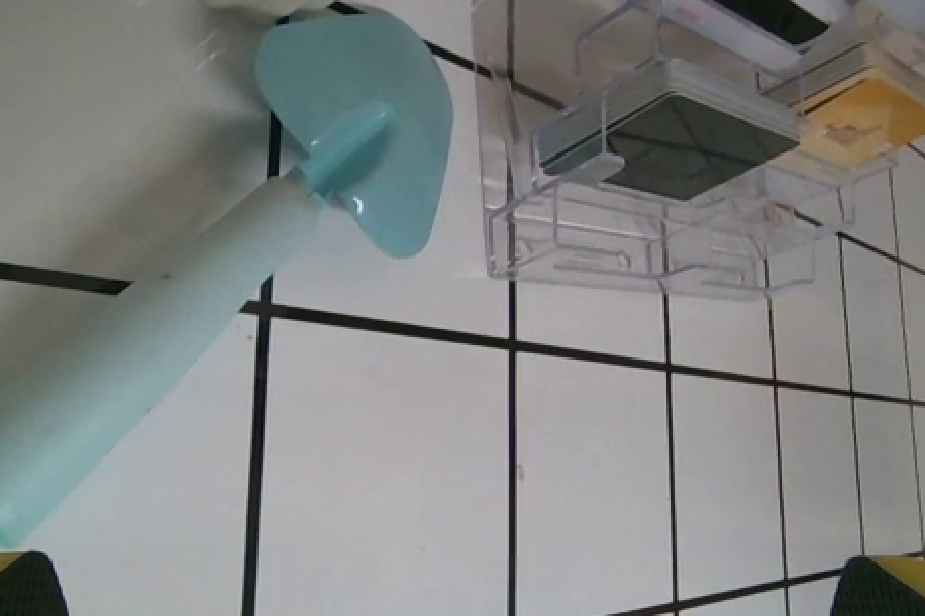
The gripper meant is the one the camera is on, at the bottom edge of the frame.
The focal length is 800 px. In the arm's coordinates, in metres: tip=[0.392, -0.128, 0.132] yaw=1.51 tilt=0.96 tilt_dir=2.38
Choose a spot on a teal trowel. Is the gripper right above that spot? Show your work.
Teal trowel: at (356, 89)
Going straight down, the gripper lands at: (80, 534)
Gap right in the picture ≈ 0.052 m
Gap up in the picture ≈ 0.117 m
Picture right, in the arm's axes = (cos(yaw), sin(yaw)) = (cos(1.51), sin(1.51)) = (0.061, 0.998)
Picture up, in the arm's axes = (-sin(yaw), cos(yaw)) = (-0.998, 0.061)
Move = gap right * picture right + gap up * picture up = 0.052 * (0.061, 0.998) + 0.117 * (-0.998, 0.061) = (-0.114, 0.059) m
Target = tip + move = (0.392, -0.128) + (-0.114, 0.059) = (0.278, -0.069) m
Distance to move = sqrt((-0.114)^2 + 0.059^2) = 0.128 m
Lined up (within 0.02 m)? 0.128 >= 0.02, so no
